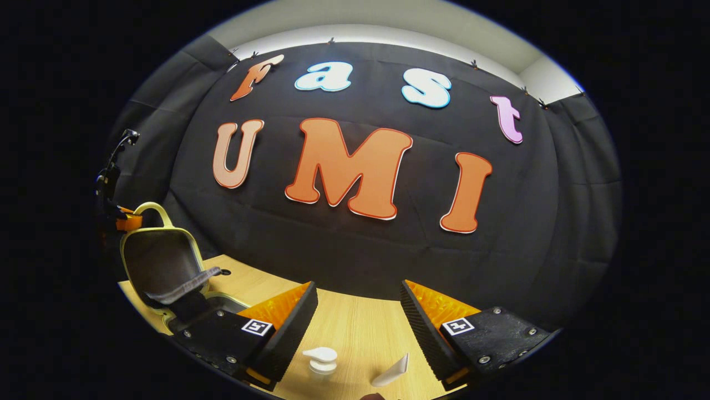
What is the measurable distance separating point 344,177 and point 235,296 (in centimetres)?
57.3

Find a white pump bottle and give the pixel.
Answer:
[320,356]

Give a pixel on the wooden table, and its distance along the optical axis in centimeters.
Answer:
(355, 328), 41.8 centimeters

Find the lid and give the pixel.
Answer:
(161,261)

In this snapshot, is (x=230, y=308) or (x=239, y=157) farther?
(x=239, y=157)

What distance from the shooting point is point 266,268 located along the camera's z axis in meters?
0.603

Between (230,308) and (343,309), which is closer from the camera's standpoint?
(230,308)

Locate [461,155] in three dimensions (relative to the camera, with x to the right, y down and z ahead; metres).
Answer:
(0.345, -0.185, 0.492)

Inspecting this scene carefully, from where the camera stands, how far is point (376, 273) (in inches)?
22.09

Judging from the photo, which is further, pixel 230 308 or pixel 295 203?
pixel 295 203

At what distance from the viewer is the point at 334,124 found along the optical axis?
0.507 meters

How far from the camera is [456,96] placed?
1.556 ft

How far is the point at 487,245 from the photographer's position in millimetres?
517

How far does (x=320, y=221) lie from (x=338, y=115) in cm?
39.3

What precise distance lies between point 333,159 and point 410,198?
26.2 centimetres

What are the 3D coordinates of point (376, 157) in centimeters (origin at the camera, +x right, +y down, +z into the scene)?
(5.6, -15.8, 50.1)

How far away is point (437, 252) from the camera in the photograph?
53.0 centimetres

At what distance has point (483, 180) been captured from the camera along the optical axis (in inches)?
19.47

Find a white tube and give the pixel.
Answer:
[391, 373]

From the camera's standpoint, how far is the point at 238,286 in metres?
0.460

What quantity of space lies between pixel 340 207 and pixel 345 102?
0.402 meters
